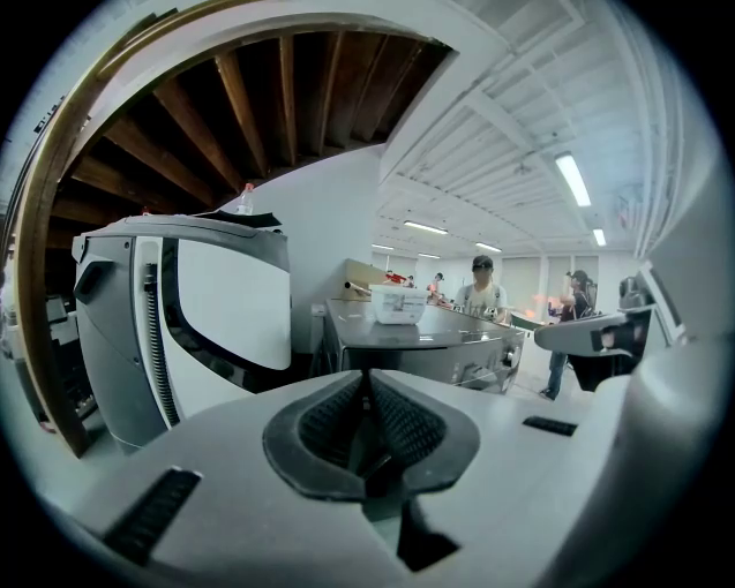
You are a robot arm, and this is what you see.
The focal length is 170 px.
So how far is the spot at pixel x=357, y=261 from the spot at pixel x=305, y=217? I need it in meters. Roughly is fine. About 0.64 meters.
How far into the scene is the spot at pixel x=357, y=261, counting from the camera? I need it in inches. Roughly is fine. 66 inches or so.
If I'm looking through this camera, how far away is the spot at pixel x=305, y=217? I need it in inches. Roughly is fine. Estimated at 57 inches.
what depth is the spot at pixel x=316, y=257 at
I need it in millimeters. 1573 millimeters, roughly.
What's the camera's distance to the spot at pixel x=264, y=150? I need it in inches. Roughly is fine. Maybe 39 inches.
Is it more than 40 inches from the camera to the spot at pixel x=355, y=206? Yes.
